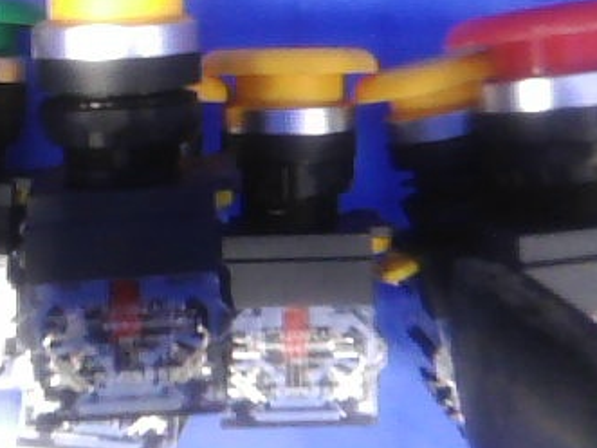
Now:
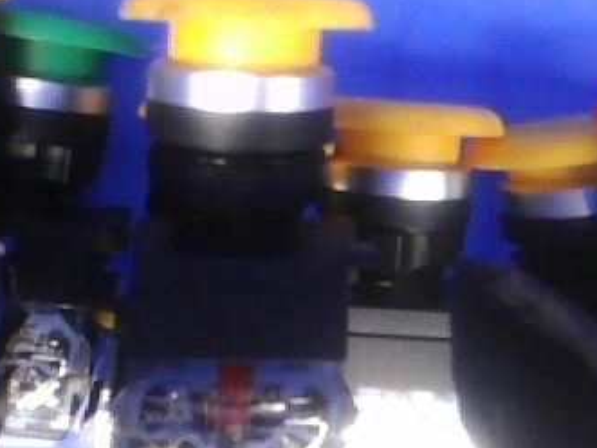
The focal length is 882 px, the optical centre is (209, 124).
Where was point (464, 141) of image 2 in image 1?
[345, 80]
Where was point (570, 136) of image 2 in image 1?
[435, 65]
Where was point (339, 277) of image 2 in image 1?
[210, 199]
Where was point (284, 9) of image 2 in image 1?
out of view
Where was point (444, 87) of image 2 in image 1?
[337, 37]
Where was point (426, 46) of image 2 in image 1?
[318, 0]
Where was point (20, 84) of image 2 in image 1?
out of view
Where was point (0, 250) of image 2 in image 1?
out of view
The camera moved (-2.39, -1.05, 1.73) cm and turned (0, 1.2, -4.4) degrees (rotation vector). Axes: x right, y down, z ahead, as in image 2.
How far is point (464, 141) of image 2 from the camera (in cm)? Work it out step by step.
In image 1: (345, 80)
Lens distortion: small
Without the rotation = (345, 80) rotated by (0, -1.2, 4.4) degrees = (329, 90)
Disparity in x = 329 - 464 = -135 px
Pixels from centre = 329 - 209 = 120 px
Depth = (focal length × move right - pixels from centre × move ahead) / disparity = (882 × (-2.39) - 120 × 1.73) / (-135) = (-2107.98 - 207.6) / (-135) = -2315.58 / (-135) = 17.2 cm
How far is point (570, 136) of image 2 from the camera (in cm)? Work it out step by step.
In image 1: (435, 65)
Lens distortion: small
Without the rotation = (435, 65) rotated by (0, -1.2, 4.4) degrees = (419, 82)
Disparity in x = 419 - 570 = -151 px
Pixels from centre = 419 - 209 = 210 px
Depth = (focal length × move right - pixels from centre × move ahead) / disparity = (882 × (-2.39) - 210 × 1.73) / (-151) = (-2107.98 - 363.3) / (-151) = -2471.28 / (-151) = 16.4 cm
